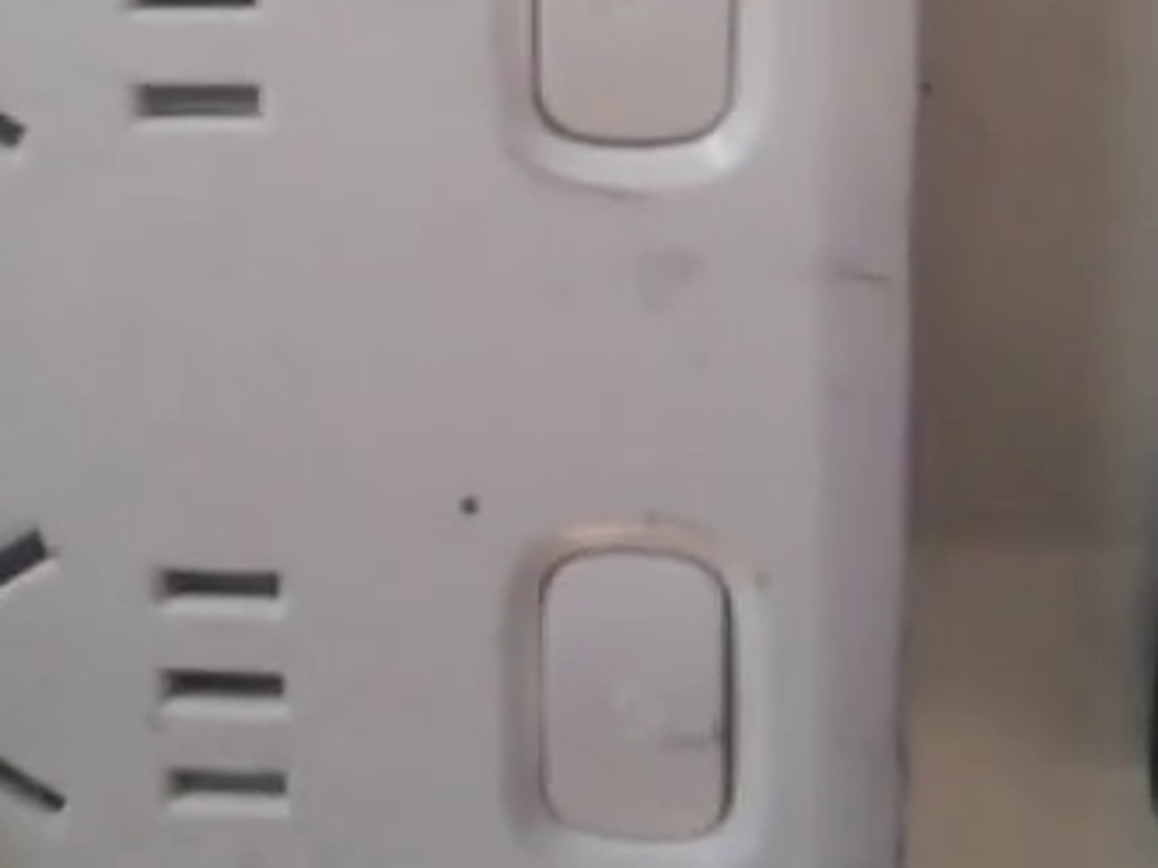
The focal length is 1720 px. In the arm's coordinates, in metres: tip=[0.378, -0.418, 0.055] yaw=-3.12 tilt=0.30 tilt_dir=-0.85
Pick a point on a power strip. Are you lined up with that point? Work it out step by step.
Power strip: pixel (313, 320)
Going straight down, the gripper lands at: (504, 661)
Offset right in the image ≈ -0.006 m
Offset up in the image ≈ 0.028 m
Image right, in the arm's axes = (cos(yaw), sin(yaw)) = (cos(-3.12), sin(-3.12)) = (-1.000, -0.022)
Image up, in the arm's axes = (-sin(yaw), cos(yaw)) = (0.022, -1.000)
Move = offset right × image right + offset up × image up = -0.006 × (-1.000, -0.022) + 0.028 × (0.022, -1.000) = (0.007, -0.028) m
New position = tip + move = (0.378, -0.418) + (0.007, -0.028) = (0.385, -0.446) m
Distance to move = √(0.007² + (-0.028)²) = 0.029 m
Lined up (within 0.02 m)? 0.029 ≥ 0.02, so no
